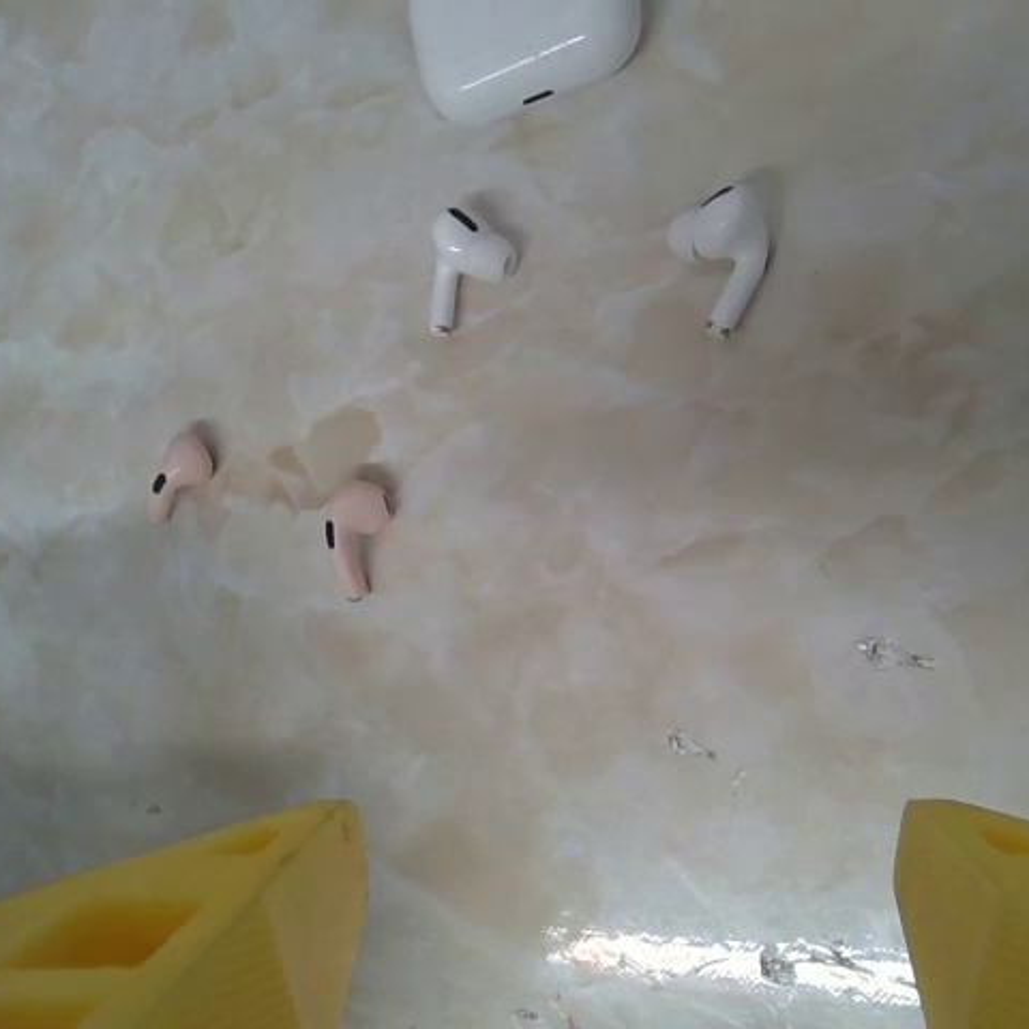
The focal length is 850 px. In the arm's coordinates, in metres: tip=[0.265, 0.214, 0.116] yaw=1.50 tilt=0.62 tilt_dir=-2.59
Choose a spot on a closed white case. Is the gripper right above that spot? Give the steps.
Closed white case: at (524, 48)
Going straight down, the gripper lands at: (809, 694)
Error right in the picture ≈ -0.062 m
Error up in the picture ≈ 0.154 m
Picture right, in the arm's axes = (cos(yaw), sin(yaw)) = (cos(1.50), sin(1.50)) = (0.071, 0.997)
Picture up, in the arm's axes = (-sin(yaw), cos(yaw)) = (-0.997, 0.071)
Move = error right * picture right + error up * picture up = -0.062 * (0.071, 0.997) + 0.154 * (-0.997, 0.071) = (-0.158, -0.051) m
Target = tip + move = (0.265, 0.214) + (-0.158, -0.051) = (0.107, 0.163) m
Length of the move = sqrt((-0.158)^2 + (-0.051)^2) = 0.166 m
Lined up (within 0.02 m)? 0.166 >= 0.02, so no
